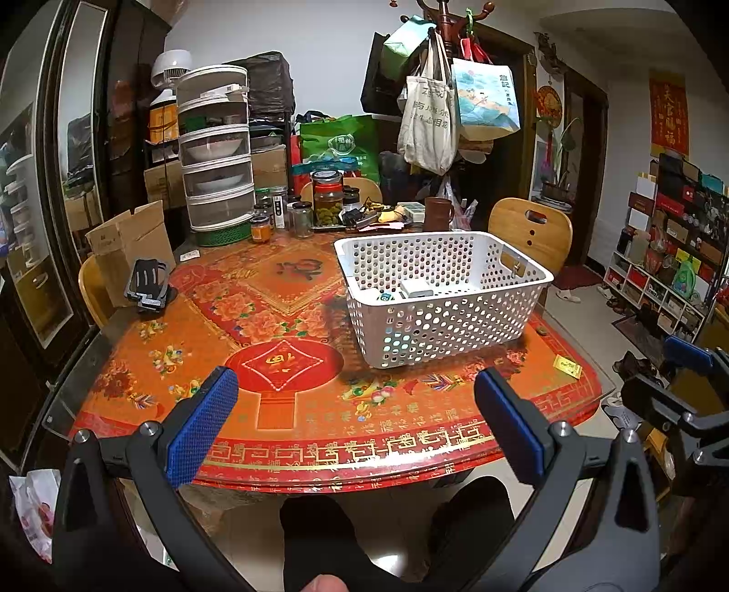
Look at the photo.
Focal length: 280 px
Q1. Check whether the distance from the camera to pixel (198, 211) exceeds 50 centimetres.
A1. yes

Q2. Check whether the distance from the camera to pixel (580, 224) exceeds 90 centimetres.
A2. yes

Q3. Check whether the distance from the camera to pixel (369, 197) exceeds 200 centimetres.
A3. no

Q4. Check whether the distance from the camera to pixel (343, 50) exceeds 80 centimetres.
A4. yes

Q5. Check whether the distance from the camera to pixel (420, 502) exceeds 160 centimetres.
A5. no

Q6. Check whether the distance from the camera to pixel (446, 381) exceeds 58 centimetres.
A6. no

